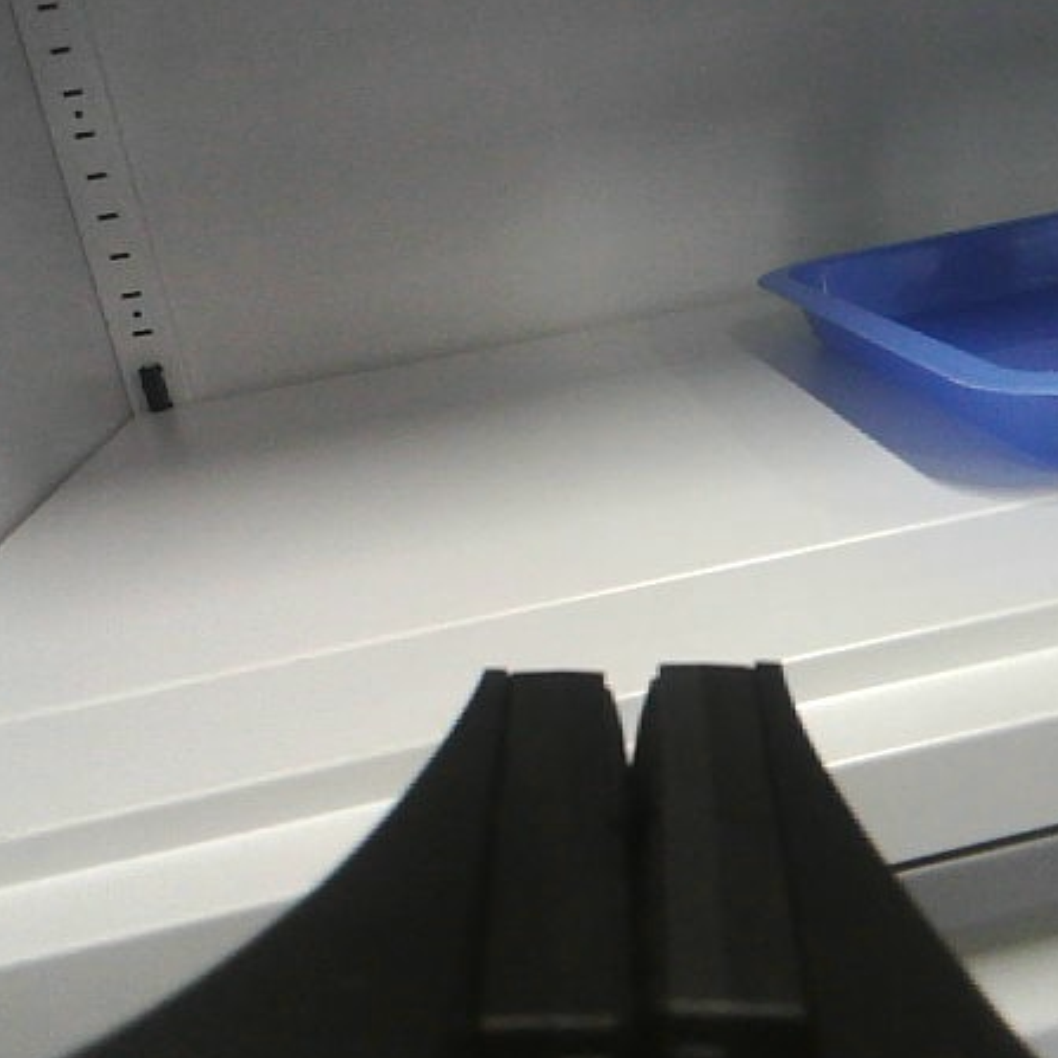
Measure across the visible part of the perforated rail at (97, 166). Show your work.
True size ≈ 2.9 cm
Edge pixels: (64, 175), (124, 159)
Apparent size = sqrt((124 - 64)^2 + (175 - 159)^2) = 62 px
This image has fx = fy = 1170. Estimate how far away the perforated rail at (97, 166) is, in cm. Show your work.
Distance = focal length * true size / apparent size = 1170 * 2.9 / 62 = 54.7 cm
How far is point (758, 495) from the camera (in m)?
0.337
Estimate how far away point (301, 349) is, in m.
0.605
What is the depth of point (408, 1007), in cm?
6.6
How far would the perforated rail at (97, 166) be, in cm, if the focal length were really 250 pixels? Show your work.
Distance = focal length * true size / apparent size = 250 * 2.9 / 62 = 11.7 cm
